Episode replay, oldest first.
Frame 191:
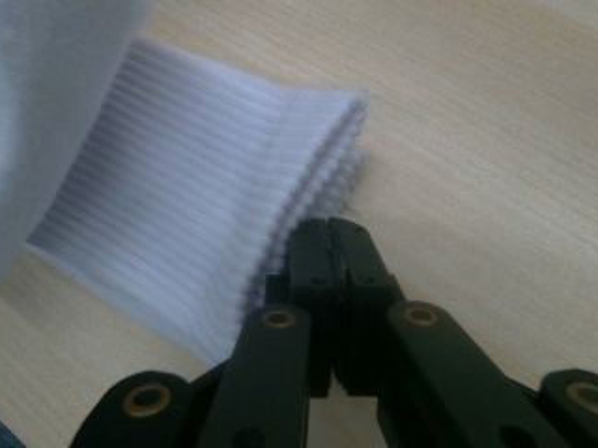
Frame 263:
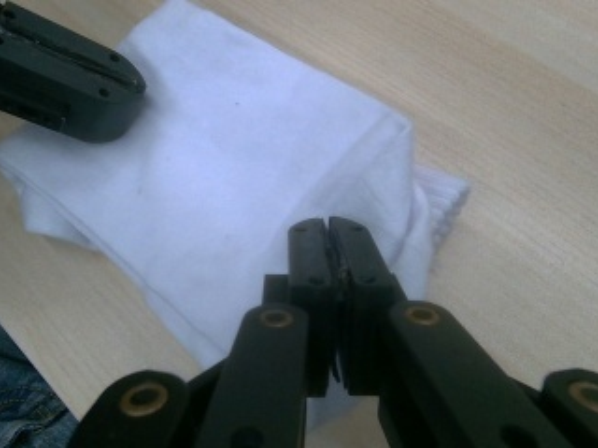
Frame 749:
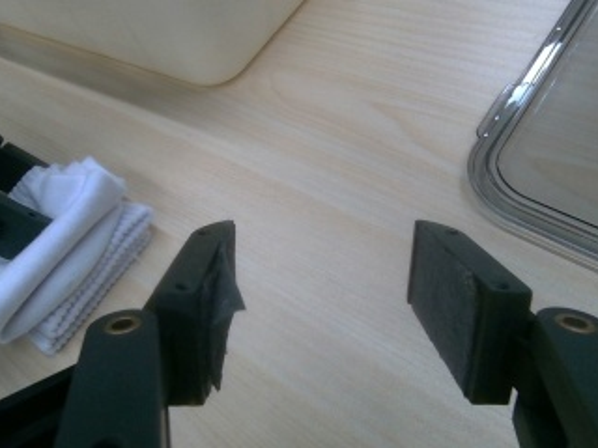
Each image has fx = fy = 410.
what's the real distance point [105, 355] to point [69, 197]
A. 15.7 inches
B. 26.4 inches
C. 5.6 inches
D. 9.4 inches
C. 5.6 inches
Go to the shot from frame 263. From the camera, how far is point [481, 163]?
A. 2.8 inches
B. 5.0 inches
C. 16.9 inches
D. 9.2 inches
B. 5.0 inches
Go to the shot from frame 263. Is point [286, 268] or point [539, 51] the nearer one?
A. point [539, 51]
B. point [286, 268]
B. point [286, 268]
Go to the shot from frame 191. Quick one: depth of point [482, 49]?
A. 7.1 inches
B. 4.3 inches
B. 4.3 inches
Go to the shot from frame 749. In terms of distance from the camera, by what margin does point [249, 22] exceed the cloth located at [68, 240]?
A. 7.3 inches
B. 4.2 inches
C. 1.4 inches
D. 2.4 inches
D. 2.4 inches
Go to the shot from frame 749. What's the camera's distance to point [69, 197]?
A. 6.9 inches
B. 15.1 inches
A. 6.9 inches
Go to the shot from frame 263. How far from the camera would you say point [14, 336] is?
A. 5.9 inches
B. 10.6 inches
A. 5.9 inches
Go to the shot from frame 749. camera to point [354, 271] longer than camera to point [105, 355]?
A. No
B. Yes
B. Yes
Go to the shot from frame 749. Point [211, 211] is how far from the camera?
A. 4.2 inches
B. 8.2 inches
B. 8.2 inches
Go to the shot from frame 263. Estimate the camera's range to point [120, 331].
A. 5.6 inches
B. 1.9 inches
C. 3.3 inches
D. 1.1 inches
A. 5.6 inches
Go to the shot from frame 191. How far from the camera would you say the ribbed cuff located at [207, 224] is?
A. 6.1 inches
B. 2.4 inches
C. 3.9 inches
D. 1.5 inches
C. 3.9 inches
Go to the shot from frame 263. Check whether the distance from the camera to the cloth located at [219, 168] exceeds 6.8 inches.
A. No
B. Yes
A. No
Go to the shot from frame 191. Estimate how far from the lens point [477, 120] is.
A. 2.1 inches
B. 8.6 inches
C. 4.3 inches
C. 4.3 inches
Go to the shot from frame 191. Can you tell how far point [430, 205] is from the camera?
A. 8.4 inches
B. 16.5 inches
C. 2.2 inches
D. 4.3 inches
D. 4.3 inches
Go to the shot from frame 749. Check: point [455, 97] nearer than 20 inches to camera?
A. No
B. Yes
B. Yes
